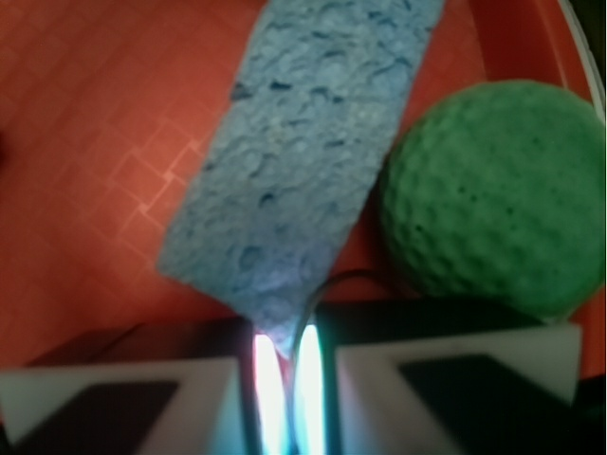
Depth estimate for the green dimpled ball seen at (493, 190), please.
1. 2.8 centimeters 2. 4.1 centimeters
2
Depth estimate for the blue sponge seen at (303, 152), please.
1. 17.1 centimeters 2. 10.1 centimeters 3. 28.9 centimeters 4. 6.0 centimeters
4
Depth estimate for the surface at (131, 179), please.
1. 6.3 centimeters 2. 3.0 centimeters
1
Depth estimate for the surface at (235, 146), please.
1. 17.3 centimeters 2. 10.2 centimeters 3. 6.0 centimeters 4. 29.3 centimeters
3
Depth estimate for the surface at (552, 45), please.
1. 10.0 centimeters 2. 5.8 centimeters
2
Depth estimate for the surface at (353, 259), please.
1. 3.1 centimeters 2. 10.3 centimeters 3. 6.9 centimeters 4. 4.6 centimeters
3
